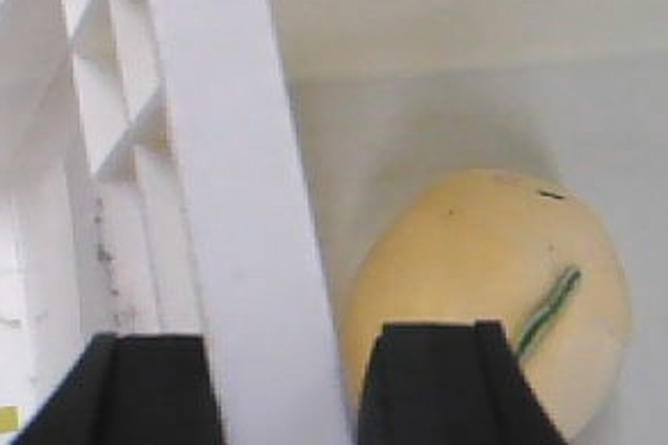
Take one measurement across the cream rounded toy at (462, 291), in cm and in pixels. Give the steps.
True size ≈ 8.2 cm
Edge pixels: (358, 273), (630, 320)
Apparent size = √((630 - 358)² + (320 - 273)²) = 276 px
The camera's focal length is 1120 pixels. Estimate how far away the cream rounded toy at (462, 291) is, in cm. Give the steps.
Depth = focal length × true size / apparent size = 1120 × 8.2 / 276 = 33.3 cm
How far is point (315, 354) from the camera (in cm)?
10.9
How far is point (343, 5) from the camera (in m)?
0.337
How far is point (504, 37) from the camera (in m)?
0.391
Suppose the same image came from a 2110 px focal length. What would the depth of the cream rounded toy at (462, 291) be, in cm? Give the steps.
Depth = focal length × true size / apparent size = 2110 × 8.2 / 276 = 62.7 cm
